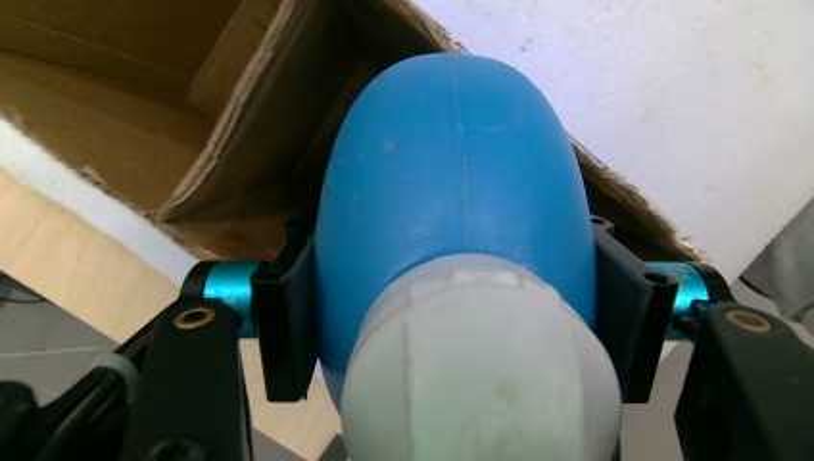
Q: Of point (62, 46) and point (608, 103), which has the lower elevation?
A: Point (608, 103) is lower.
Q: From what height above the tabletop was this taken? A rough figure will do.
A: The camera is at 29 centimeters.
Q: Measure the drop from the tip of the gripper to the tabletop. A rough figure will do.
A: The drop is 18 centimeters.
